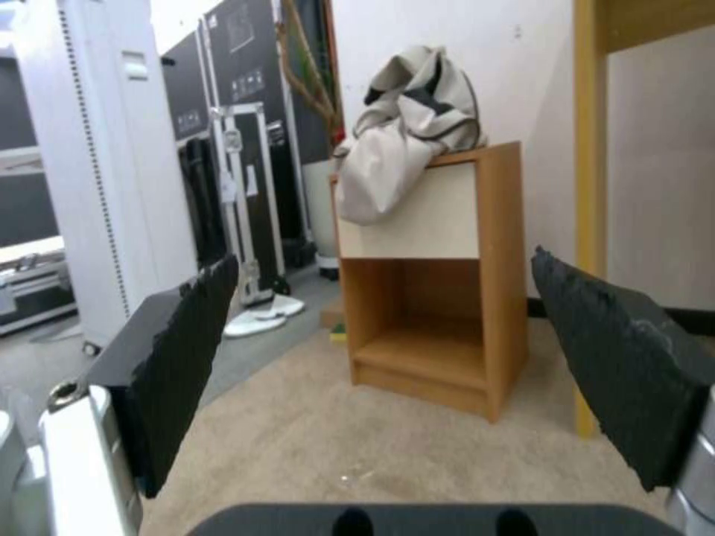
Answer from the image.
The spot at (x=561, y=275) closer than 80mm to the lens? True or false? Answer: False.
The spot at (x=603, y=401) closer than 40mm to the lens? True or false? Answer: False.
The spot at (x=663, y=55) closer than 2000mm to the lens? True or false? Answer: True.
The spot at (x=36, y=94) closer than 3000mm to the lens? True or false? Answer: True.
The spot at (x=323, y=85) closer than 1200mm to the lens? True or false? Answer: False.
